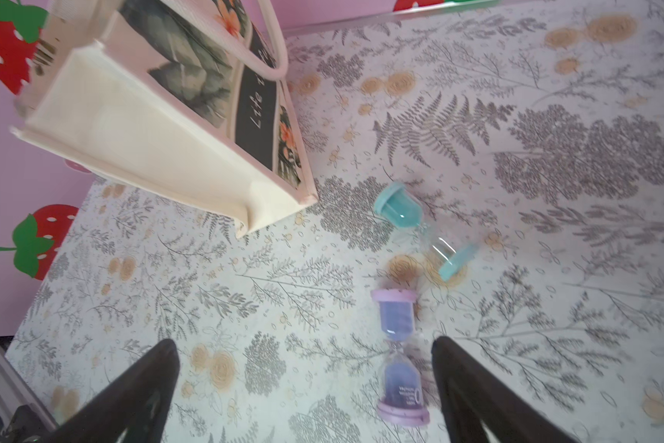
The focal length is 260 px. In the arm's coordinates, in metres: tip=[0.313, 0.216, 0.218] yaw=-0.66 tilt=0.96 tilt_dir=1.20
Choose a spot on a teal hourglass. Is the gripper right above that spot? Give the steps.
Teal hourglass: at (401, 207)
Going straight down, the gripper lands at: (378, 344)
Error right in the picture ≈ 0.041 m
Error up in the picture ≈ 0.123 m
Picture right, in the arm's axes = (cos(yaw), sin(yaw)) = (cos(-0.66), sin(-0.66)) = (0.790, -0.613)
Picture up, in the arm's axes = (-sin(yaw), cos(yaw)) = (0.613, 0.790)
Move = error right * picture right + error up * picture up = 0.041 * (0.790, -0.613) + 0.123 * (0.613, 0.790) = (0.108, 0.072) m
New position = tip + move = (0.313, 0.216) + (0.108, 0.072) = (0.421, 0.288) m
Distance to move = sqrt(0.108^2 + 0.072^2) = 0.130 m
Lined up (within 0.02 m)? 0.130 >= 0.02, so no
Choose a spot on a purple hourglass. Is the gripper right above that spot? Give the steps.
Purple hourglass: at (400, 357)
Going straight down, the gripper lands at: (378, 344)
Error right in the picture ≈ 0.021 m
Error up in the picture ≈ -0.009 m
Picture right, in the arm's axes = (cos(yaw), sin(yaw)) = (cos(-0.66), sin(-0.66)) = (0.790, -0.613)
Picture up, in the arm's axes = (-sin(yaw), cos(yaw)) = (0.613, 0.790)
Move = error right * picture right + error up * picture up = 0.021 * (0.790, -0.613) + (-0.009) * (0.613, 0.790) = (0.011, -0.020) m
New position = tip + move = (0.313, 0.216) + (0.011, -0.020) = (0.324, 0.196) m
Distance to move = sqrt(0.011^2 + (-0.020)^2) = 0.023 m
Lined up (within 0.02 m)? 0.023 >= 0.02, so no
